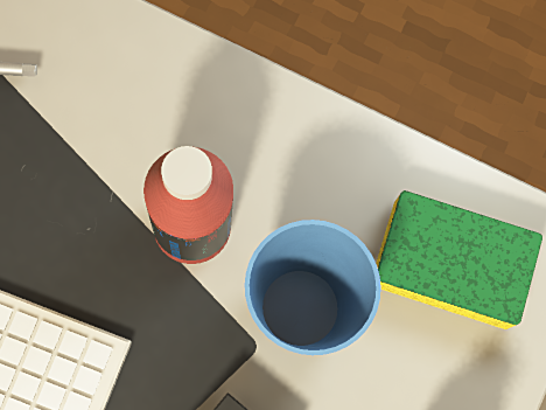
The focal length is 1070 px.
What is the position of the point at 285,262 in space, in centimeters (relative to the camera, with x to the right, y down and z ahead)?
(0.9, 4.0, 74.9)

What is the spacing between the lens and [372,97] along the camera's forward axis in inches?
61.69

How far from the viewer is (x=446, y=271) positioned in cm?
75.5

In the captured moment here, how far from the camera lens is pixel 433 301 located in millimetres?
765

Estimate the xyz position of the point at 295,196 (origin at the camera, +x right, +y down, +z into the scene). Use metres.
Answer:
(0.017, -0.006, 0.795)

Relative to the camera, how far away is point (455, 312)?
77.6 cm

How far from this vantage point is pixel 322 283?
2.550 ft

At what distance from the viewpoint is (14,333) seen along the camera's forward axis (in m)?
0.74

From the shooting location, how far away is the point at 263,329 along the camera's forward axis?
66.5 cm

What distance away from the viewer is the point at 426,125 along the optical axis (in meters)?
1.56

